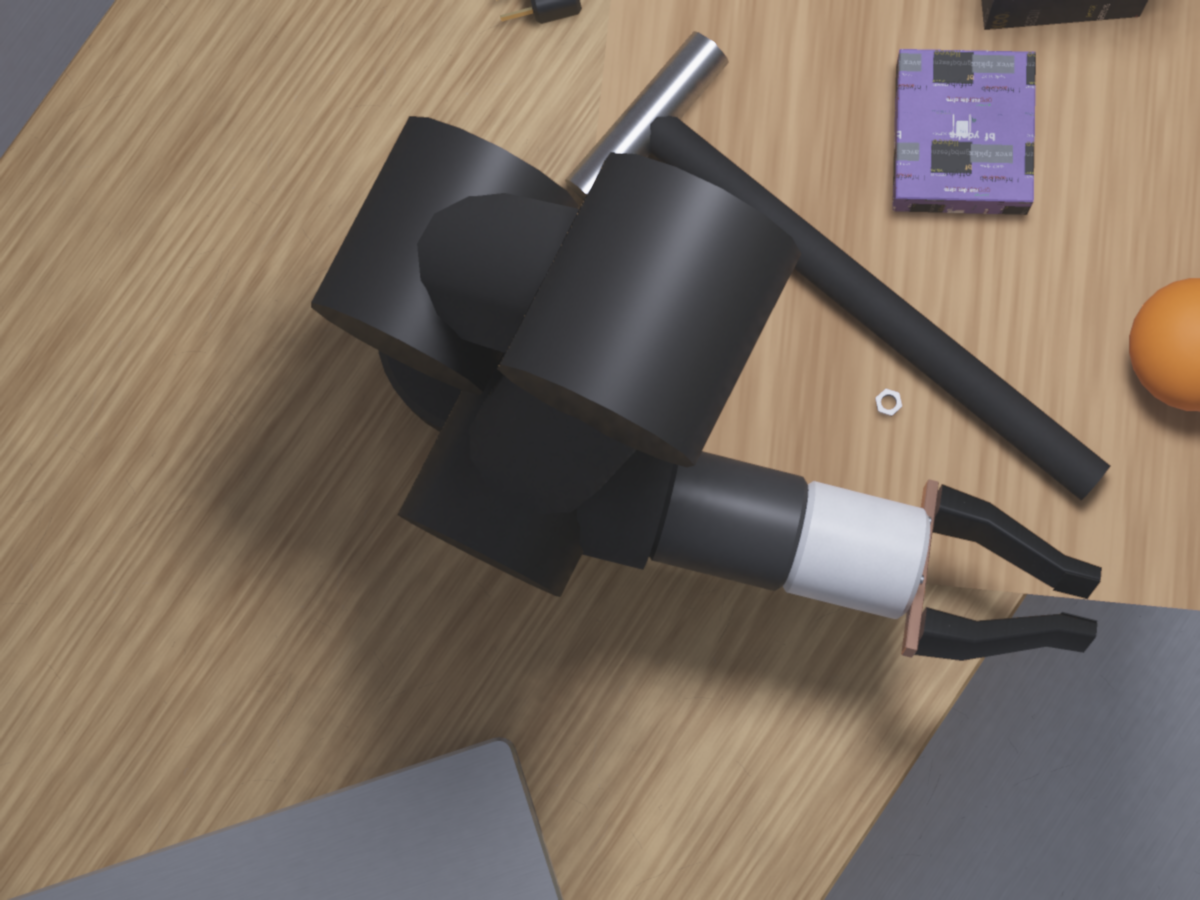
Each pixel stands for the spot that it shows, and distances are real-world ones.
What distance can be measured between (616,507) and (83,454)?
0.344 meters

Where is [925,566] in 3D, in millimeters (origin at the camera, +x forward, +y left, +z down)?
(1112, -162, 58)

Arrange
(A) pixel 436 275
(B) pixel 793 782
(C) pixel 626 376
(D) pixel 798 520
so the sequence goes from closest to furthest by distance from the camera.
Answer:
1. (C) pixel 626 376
2. (A) pixel 436 275
3. (D) pixel 798 520
4. (B) pixel 793 782

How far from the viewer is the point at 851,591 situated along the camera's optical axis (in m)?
1.095

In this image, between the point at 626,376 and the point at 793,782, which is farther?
the point at 793,782

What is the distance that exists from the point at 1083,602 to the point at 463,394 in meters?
1.028

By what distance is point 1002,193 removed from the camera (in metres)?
1.206

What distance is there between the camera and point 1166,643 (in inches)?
77.55

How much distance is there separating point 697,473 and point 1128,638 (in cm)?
99.0

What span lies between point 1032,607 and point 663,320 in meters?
1.176

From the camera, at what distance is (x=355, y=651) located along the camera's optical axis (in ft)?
4.011

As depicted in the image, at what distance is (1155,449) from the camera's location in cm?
121.0

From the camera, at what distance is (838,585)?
109.3 cm

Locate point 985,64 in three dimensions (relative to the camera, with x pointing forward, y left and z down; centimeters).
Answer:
(121.7, -21.1, -21.1)

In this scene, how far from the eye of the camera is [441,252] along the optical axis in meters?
0.986

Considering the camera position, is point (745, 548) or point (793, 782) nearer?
point (745, 548)

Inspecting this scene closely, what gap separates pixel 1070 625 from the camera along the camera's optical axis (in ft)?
3.613
